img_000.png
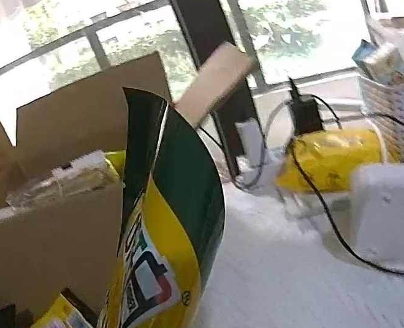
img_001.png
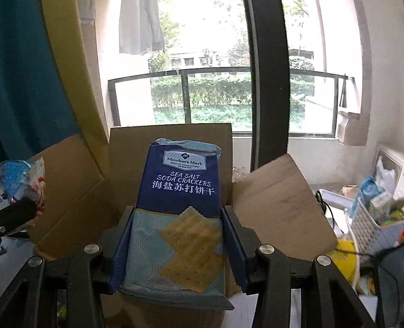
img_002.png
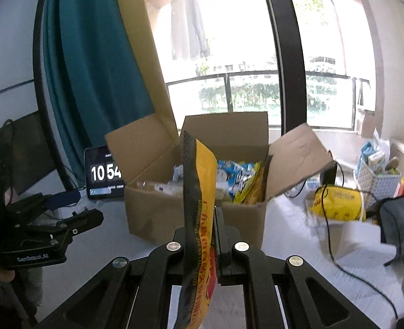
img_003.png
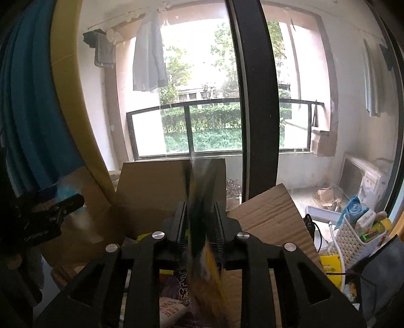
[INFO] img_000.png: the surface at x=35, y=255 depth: 31.3cm
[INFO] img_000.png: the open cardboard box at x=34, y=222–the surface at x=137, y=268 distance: 28.0cm
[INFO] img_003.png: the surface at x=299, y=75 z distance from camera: 146.3cm
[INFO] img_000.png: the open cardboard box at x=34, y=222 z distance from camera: 31.0cm
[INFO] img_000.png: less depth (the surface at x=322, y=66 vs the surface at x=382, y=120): the surface at x=382, y=120
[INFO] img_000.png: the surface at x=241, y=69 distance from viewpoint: 31.6cm
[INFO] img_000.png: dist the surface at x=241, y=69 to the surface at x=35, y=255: 24.7cm
